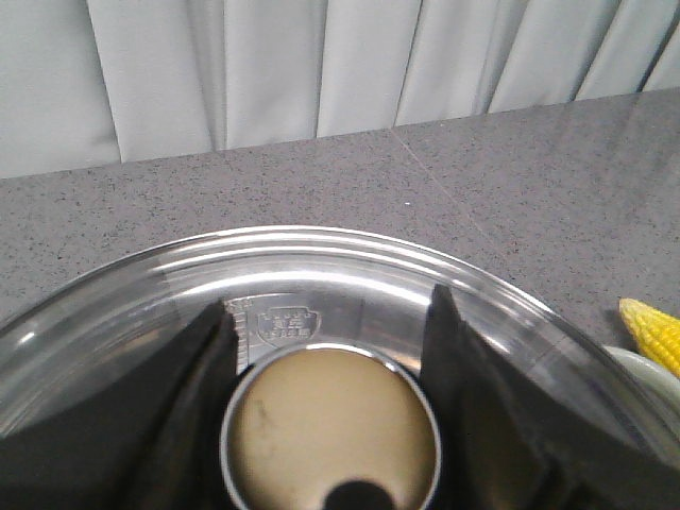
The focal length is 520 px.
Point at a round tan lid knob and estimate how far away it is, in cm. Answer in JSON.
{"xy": [330, 436], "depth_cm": 9.4}
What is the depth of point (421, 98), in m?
0.573
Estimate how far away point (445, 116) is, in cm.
60.8
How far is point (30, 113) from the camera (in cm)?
41.6
